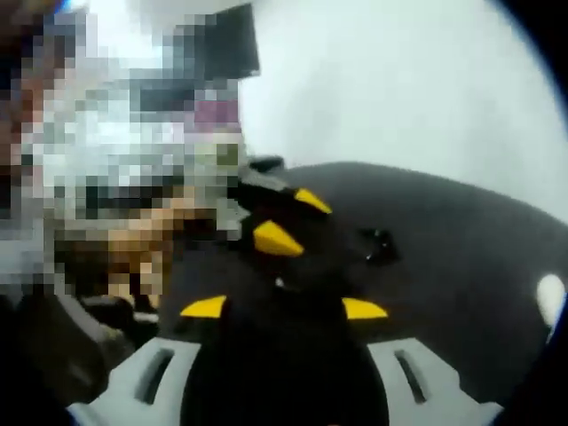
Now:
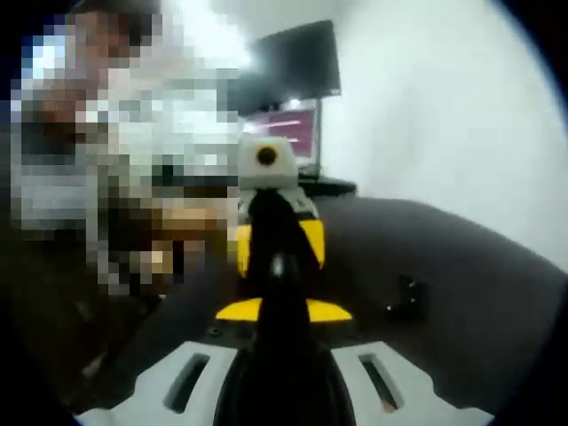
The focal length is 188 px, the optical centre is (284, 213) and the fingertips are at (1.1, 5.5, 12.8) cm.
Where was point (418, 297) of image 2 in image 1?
[388, 242]
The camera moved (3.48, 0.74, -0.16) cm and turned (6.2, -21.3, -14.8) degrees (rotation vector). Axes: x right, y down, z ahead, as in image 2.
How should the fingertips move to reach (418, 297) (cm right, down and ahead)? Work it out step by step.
Match in image 1: (388, 242)
Lens distortion: too large to triangulate
Depth by eye ≈ 12.9 cm
Right of the camera ≈ 12.4 cm
Down from the camera ≈ 7.8 cm
Offset = (right, down, depth) − fingertips = (12.4, 7.8, 12.9) − (1.1, 5.5, 12.8) = (11.3, 2.3, 0.1) cm
Is that point where the fingertips would close? no
